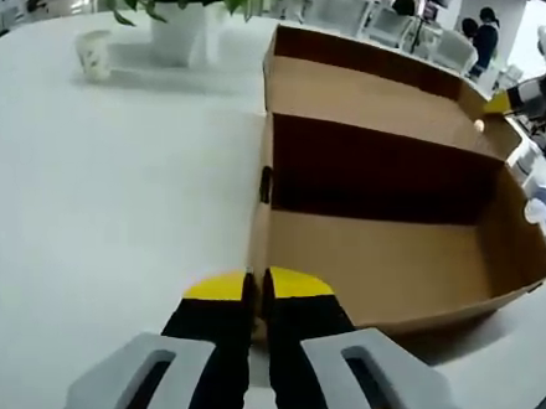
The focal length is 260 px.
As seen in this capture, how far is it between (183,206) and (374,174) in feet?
0.59

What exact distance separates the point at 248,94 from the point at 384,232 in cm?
28.7

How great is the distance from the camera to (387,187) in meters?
0.25

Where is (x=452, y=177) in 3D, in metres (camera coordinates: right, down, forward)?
(0.197, -0.019, 0.239)

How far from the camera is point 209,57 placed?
43.9cm

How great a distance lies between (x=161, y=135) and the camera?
0.29 meters

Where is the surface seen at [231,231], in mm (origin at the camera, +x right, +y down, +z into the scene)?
(-36, 24, 231)

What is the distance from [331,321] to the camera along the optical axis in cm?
7.5

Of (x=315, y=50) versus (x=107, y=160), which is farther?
(x=315, y=50)

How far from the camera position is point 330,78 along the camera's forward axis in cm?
28.1

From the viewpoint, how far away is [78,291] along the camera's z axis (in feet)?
0.53

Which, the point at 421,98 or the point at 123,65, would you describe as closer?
the point at 421,98

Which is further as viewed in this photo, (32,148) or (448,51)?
(448,51)

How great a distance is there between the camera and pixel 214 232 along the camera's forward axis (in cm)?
22.6

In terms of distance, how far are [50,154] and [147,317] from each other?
0.24 metres

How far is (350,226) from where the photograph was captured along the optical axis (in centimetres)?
24.4

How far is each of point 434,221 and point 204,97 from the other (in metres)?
0.36

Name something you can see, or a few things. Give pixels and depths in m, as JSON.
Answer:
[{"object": "paper cup", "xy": [96, 56], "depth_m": 0.314}, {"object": "brown shoe box", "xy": [390, 180], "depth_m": 0.238}]
